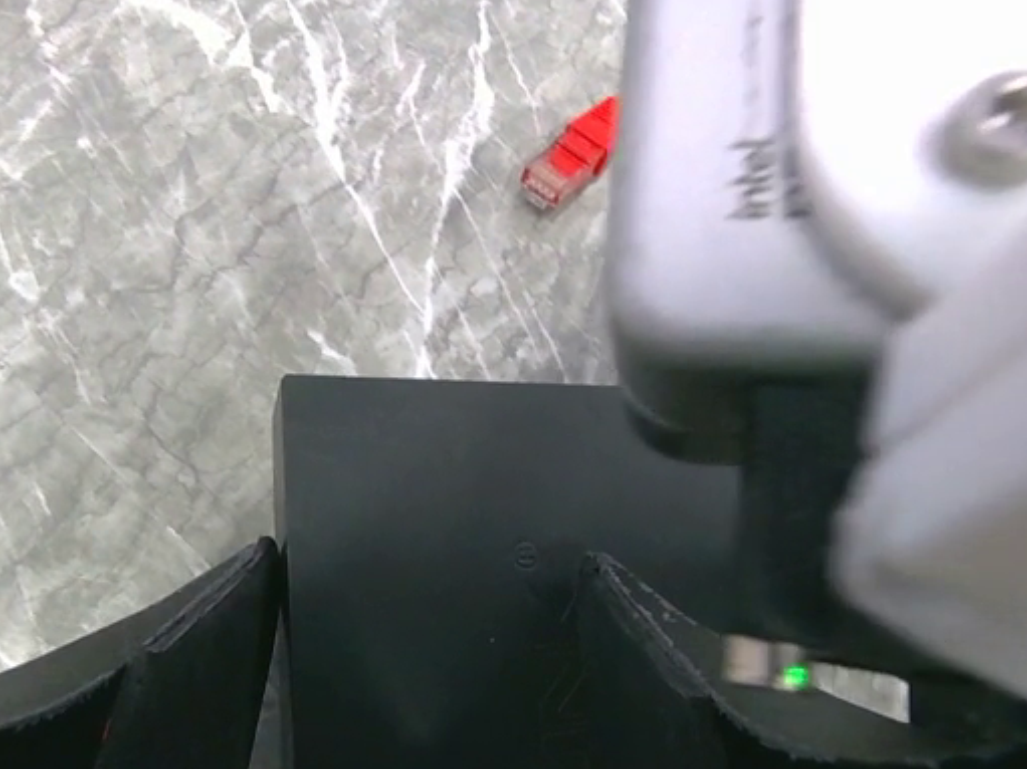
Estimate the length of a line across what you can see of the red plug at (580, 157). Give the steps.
Actual span ~ 1.4 cm
Opposite edges: (559, 136), (597, 175)
Span in pixels = sqrt((597 - 559)**2 + (175 - 136)**2) = 54 px
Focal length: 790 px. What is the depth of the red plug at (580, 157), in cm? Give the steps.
Depth = focal length * actual span / span in pixels = 790 * 1.4 / 54 = 20.5 cm
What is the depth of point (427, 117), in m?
0.20
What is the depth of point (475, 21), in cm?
21.7
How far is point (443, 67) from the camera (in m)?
0.21
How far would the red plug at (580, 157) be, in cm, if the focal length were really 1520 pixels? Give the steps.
Depth = focal length * actual span / span in pixels = 1520 * 1.4 / 54 = 39.4 cm
